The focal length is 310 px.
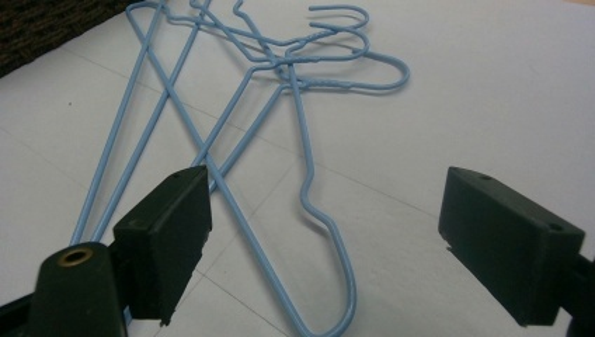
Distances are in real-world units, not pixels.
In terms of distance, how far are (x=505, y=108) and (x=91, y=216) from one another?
0.930 ft

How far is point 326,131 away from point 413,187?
6.9 centimetres

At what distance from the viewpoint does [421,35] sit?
0.919 feet

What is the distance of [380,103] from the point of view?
0.746ft

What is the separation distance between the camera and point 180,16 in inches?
12.62

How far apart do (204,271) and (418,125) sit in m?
0.17

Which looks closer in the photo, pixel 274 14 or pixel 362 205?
pixel 362 205

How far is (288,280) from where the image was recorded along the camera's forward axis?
153 mm

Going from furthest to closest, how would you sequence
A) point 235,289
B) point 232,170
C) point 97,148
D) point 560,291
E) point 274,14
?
point 274,14 → point 97,148 → point 232,170 → point 235,289 → point 560,291

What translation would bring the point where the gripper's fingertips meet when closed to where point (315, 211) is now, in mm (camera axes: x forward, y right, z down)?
(61, 2, 16)

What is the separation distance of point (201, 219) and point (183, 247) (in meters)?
0.01

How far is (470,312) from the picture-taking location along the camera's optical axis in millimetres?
137

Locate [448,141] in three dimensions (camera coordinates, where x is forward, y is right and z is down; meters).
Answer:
(0.201, 0.101, -0.018)

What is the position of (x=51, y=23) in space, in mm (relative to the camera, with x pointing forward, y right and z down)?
(293, -237, -141)

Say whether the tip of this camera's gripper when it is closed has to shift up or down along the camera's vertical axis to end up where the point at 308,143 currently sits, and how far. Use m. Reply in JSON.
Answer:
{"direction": "up", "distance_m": 0.025}

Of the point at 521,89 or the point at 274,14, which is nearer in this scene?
the point at 521,89

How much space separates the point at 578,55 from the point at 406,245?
234 millimetres

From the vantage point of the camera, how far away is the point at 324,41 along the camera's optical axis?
0.28 metres

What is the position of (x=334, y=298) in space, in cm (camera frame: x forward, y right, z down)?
(14.6, 1.8, 6.2)

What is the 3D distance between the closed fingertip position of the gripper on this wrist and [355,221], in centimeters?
6.6

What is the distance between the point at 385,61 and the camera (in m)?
0.26

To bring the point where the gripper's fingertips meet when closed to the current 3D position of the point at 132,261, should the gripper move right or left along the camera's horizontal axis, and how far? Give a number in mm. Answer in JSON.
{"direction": "left", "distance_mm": 43}

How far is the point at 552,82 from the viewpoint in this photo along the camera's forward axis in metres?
0.23

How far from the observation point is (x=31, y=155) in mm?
216

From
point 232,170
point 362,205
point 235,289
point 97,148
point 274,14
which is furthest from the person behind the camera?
point 274,14
